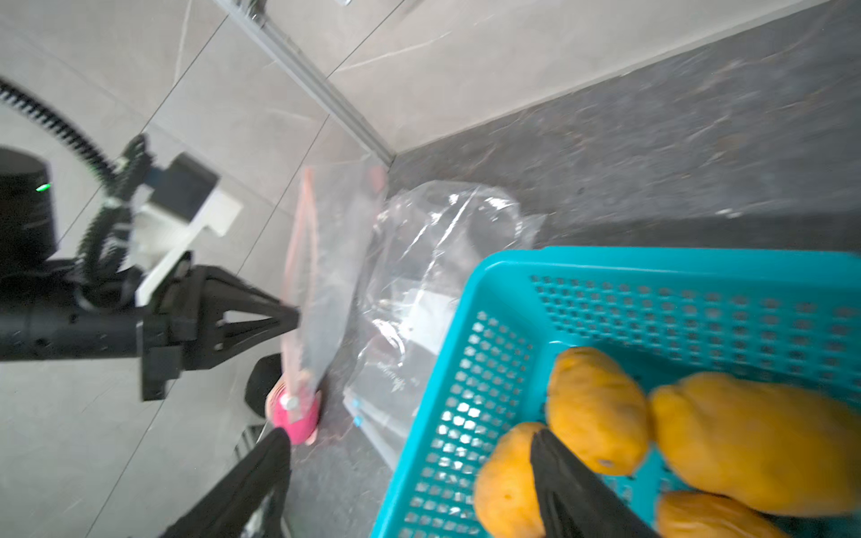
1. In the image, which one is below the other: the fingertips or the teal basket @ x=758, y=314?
The fingertips
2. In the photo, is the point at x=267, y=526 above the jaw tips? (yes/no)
No
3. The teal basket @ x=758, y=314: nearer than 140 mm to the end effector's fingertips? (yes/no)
No
